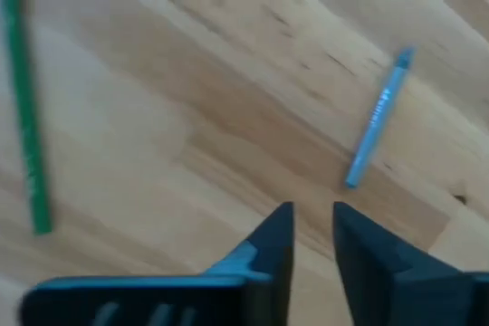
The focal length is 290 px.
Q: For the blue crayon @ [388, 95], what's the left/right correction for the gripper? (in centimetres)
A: right 5 centimetres
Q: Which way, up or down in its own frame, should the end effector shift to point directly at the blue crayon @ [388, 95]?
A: up
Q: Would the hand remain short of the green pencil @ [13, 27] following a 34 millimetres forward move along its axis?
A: yes
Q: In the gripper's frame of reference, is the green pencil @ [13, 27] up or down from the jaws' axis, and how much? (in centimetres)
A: up 7 centimetres
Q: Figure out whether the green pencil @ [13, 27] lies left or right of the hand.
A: left
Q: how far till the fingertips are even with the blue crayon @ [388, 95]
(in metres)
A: 0.08 metres
